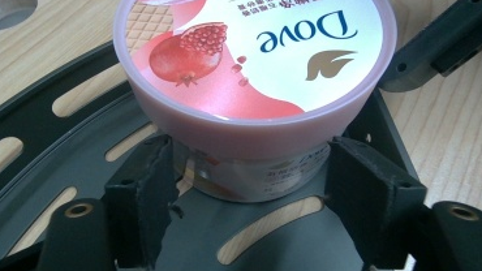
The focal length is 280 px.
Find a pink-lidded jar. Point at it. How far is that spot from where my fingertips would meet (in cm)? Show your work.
Where the fingertips would meet: pixel (249, 166), depth ~ 11.4 cm
Pink-lidded jar: pixel (254, 78), depth ~ 7.2 cm
Ahead = object depth - fingertip depth = 7.2 - 11.4 = -4.2 cm
Right of the fingertips ~ -0.2 cm
Down from the fingertips ~ -2.5 cm
Straight-line distance = sqrt(ahead**2 + right**2 + down**2) = sqrt((-4.2)**2 + (-0.2)**2 + (-2.5)**2) = 4.9 cm
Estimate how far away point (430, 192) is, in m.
0.140
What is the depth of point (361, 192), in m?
0.079
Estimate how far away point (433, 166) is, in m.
0.147
